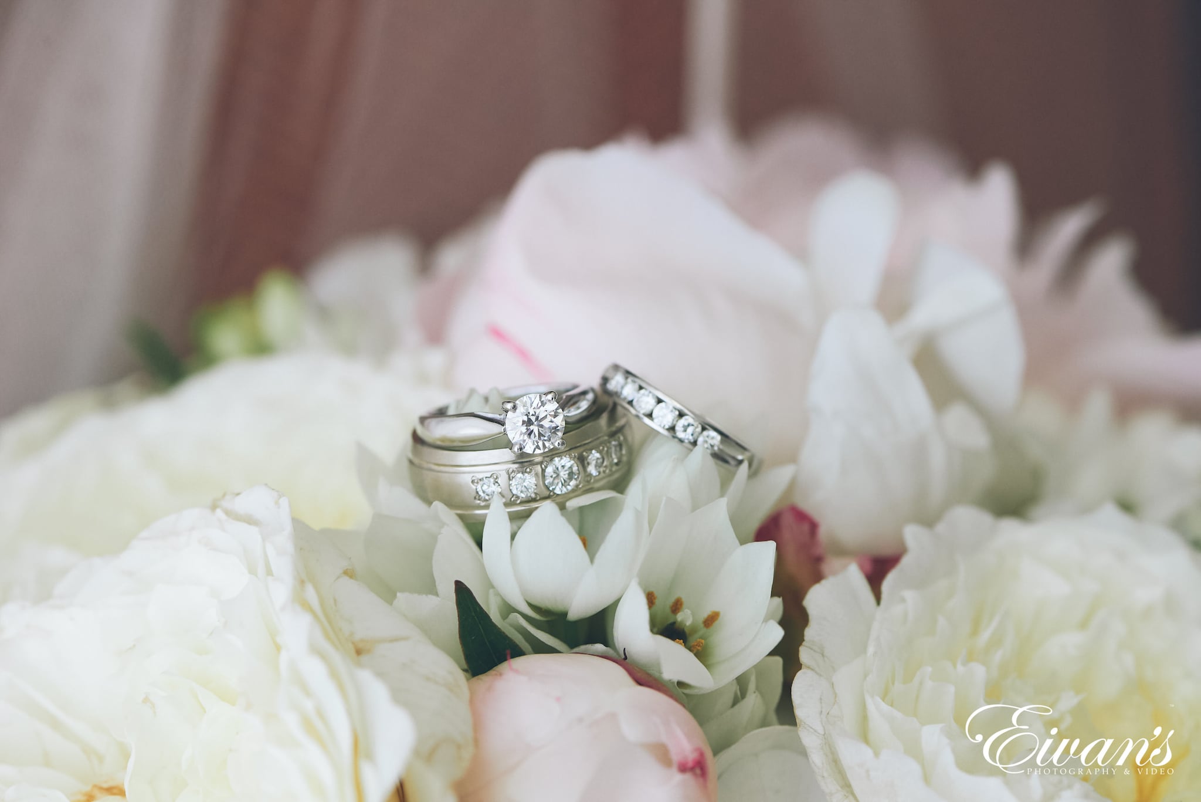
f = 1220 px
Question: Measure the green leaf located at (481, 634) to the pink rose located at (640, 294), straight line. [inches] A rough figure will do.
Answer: 2

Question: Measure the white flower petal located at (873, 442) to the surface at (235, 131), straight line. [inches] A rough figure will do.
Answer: 4

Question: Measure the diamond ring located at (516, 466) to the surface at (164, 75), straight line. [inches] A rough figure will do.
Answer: 3

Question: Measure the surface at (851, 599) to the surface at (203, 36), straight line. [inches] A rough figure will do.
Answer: 4

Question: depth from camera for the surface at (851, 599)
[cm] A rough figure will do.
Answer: 12

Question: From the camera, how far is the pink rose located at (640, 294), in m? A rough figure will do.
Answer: 0.14

